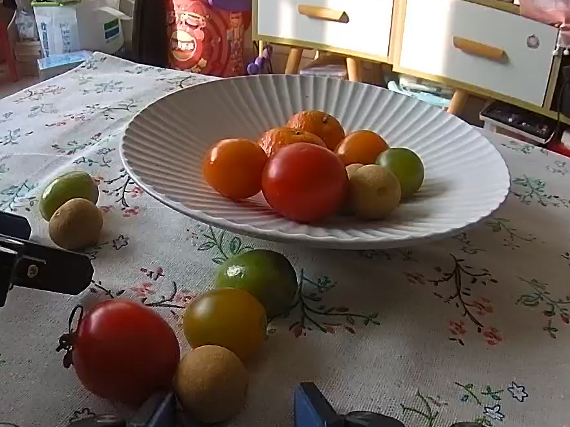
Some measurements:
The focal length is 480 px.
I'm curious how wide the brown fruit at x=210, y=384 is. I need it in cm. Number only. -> 2.4
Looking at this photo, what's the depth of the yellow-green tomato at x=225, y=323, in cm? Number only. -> 16.9
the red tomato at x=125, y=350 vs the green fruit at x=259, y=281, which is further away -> green fruit
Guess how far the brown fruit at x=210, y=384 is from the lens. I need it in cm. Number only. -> 14.9
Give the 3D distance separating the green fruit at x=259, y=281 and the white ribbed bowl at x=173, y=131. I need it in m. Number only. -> 0.128
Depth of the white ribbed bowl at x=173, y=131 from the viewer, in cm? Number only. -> 26.9
